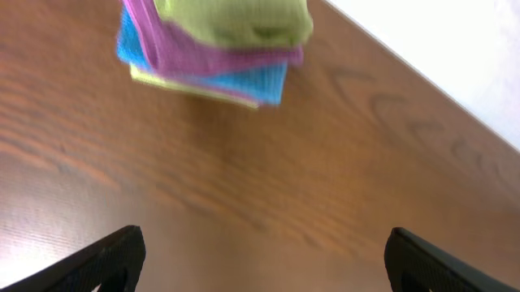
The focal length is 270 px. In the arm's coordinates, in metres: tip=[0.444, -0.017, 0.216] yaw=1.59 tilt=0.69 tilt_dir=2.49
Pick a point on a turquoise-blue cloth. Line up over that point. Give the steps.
Turquoise-blue cloth: at (257, 83)
Going straight down, the gripper lands at: (170, 186)
Gap right in the picture ≈ 0.069 m
Gap up in the picture ≈ 0.107 m
Picture right, in the arm's axes = (cos(yaw), sin(yaw)) = (cos(1.59), sin(1.59)) = (-0.019, 1.000)
Picture up, in the arm's axes = (-sin(yaw), cos(yaw)) = (-1.000, -0.019)
Move = gap right · picture right + gap up · picture up = 0.069 · (-0.019, 1.000) + 0.107 · (-1.000, -0.019) = (-0.108, 0.067) m
New position = tip + move = (0.444, -0.017) + (-0.108, 0.067) = (0.336, 0.050) m
Length of the move = √((-0.108)² + 0.067²) = 0.127 m
Lined up before moving (within 0.02 m)? 0.127 ≥ 0.02, so no
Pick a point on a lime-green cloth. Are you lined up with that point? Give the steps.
Lime-green cloth: at (228, 23)
Going straight down, the gripper lands at: (170, 186)
Gap right in the picture ≈ 0.021 m
Gap up in the picture ≈ 0.134 m
Picture right, in the arm's axes = (cos(yaw), sin(yaw)) = (cos(1.59), sin(1.59)) = (-0.019, 1.000)
Picture up, in the arm's axes = (-sin(yaw), cos(yaw)) = (-1.000, -0.019)
Move = gap right · picture right + gap up · picture up = 0.021 · (-0.019, 1.000) + 0.134 · (-1.000, -0.019) = (-0.134, 0.018) m
New position = tip + move = (0.444, -0.017) + (-0.134, 0.018) = (0.310, 0.001) m
Length of the move = √((-0.134)² + 0.018²) = 0.135 m
Lined up (within 0.02 m)? 0.135 ≥ 0.02, so no
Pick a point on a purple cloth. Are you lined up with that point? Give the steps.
Purple cloth: at (177, 56)
Going straight down, the gripper lands at: (170, 186)
Gap right in the picture ≈ -0.013 m (measured parallel to the ground, though from here the point appears right of the landing spot)
Gap up in the picture ≈ 0.109 m
Picture right, in the arm's axes = (cos(yaw), sin(yaw)) = (cos(1.59), sin(1.59)) = (-0.019, 1.000)
Picture up, in the arm's axes = (-sin(yaw), cos(yaw)) = (-1.000, -0.019)
Move = gap right · picture right + gap up · picture up = -0.013 · (-0.019, 1.000) + 0.109 · (-1.000, -0.019) = (-0.109, -0.015) m
New position = tip + move = (0.444, -0.017) + (-0.109, -0.015) = (0.335, -0.032) m
Length of the move = √((-0.109)² + (-0.015)²) = 0.110 m
Lined up (within 0.02 m)? 0.110 ≥ 0.02, so no
